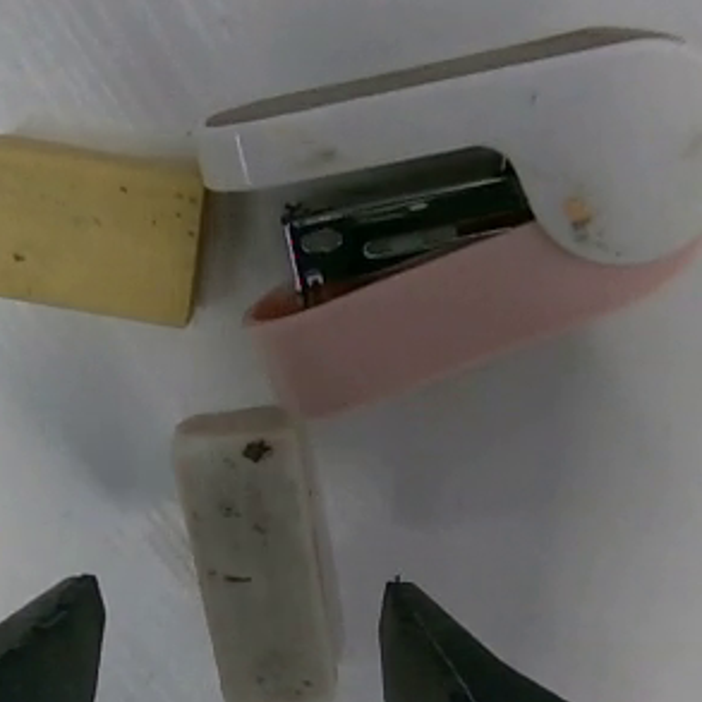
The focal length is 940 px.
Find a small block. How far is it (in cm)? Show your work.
Location: (85, 231)
Endpoints: (72, 308), (96, 154)
Size in the image = √((96 − 72)² + (308 − 154)²) = 156 px
True size ≈ 2.2 cm
Distance = focal length × true size ÷ size in the image = 940 × 2.2 ÷ 156 = 13.3 cm
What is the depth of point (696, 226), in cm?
11.4
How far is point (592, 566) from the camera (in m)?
0.165
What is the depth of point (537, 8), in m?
0.127
